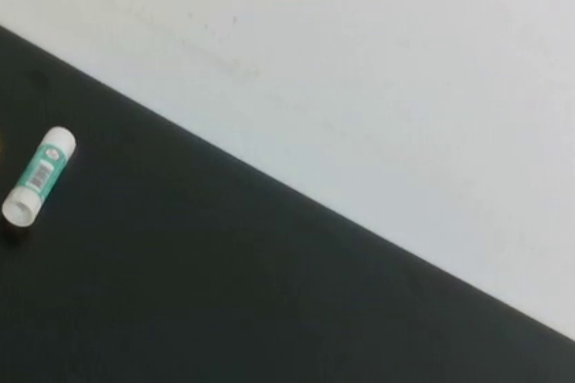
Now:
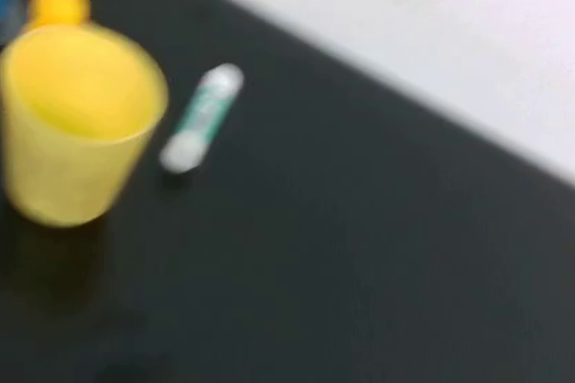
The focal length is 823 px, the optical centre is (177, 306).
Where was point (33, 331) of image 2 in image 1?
out of view
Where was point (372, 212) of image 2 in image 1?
[214, 267]
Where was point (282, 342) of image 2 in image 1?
out of view
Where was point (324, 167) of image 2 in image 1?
[165, 225]
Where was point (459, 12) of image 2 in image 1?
[282, 83]
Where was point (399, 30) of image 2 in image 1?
[228, 100]
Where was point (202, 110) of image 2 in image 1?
[40, 166]
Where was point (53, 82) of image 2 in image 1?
out of view
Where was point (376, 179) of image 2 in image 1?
[216, 237]
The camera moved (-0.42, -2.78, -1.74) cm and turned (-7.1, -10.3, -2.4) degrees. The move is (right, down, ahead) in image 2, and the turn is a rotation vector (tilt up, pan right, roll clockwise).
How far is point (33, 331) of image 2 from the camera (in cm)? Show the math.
Same point in image 1: out of view, so can't triangulate
Depth: about 42.4 cm
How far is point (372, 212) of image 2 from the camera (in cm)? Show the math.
Same point in image 1: (214, 267)
Lens distortion: small
With the camera's turn undone = (214, 267) rotated by (7.1, 10.3, 2.4) degrees = (371, 166)
Shift in y = 166 - 212 = -46 px
Pixels from centre = 166 - 306 = -140 px
Depth = (focal length * move down - pixels from centre * move ahead) / shift = (823 * (-2.78) - (-140) * (-1.74)) / (-46) = (-2287.94 - 243.6) / (-46) = -2531.54 / (-46) = 55.0 cm
